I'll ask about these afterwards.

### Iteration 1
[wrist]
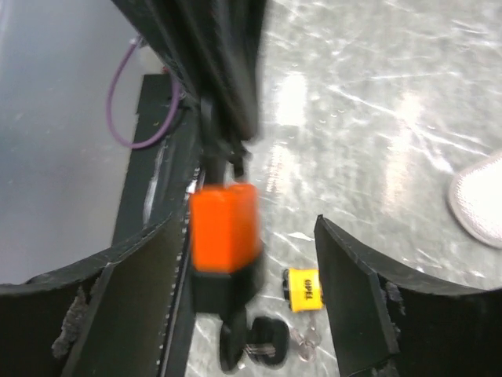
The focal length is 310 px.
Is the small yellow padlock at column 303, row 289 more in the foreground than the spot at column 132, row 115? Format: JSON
{"result": true}

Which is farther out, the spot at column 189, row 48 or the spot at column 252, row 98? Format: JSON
{"result": "spot at column 252, row 98"}

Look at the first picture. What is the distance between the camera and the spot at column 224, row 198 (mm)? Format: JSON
{"result_mm": 101}

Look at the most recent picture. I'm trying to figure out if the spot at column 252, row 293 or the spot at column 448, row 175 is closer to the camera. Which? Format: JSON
{"result": "spot at column 252, row 293"}


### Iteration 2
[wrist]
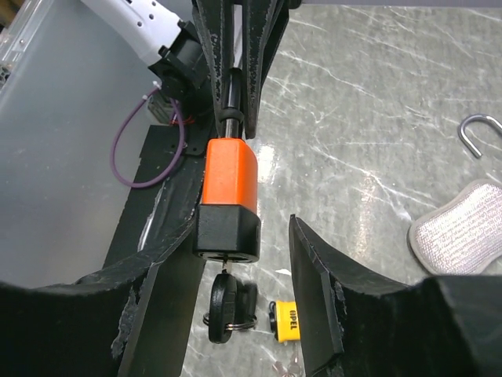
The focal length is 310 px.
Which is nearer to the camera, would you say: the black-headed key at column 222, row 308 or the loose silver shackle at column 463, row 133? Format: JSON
{"result": "black-headed key"}


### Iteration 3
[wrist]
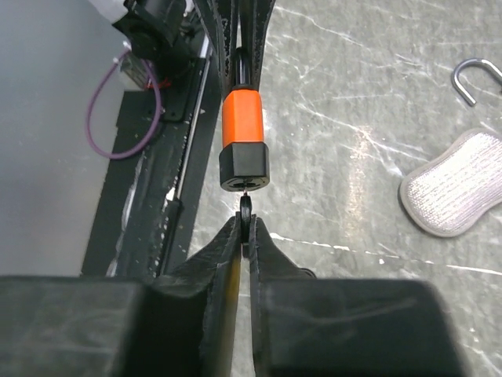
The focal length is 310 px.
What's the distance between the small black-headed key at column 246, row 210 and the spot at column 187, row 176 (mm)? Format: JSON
{"result_mm": 337}


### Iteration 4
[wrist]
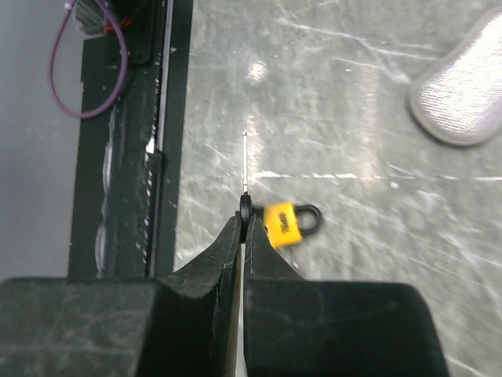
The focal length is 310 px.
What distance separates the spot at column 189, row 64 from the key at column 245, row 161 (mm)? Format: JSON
{"result_mm": 156}

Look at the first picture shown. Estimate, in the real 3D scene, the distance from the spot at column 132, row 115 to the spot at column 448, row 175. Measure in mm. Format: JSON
{"result_mm": 440}

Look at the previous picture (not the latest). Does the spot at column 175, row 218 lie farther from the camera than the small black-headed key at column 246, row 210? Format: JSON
{"result": true}

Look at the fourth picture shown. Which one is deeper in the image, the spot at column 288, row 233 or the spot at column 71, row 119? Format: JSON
{"result": "spot at column 71, row 119"}

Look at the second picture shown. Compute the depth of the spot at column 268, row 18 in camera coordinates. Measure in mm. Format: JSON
{"result_mm": 124}

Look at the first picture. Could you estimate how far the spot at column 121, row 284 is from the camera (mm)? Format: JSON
{"result_mm": 89}

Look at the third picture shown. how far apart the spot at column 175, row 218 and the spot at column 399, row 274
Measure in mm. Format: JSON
{"result_mm": 311}

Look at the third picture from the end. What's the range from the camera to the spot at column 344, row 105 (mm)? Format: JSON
{"result_mm": 503}

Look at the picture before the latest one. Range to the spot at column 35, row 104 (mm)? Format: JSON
{"result_mm": 536}

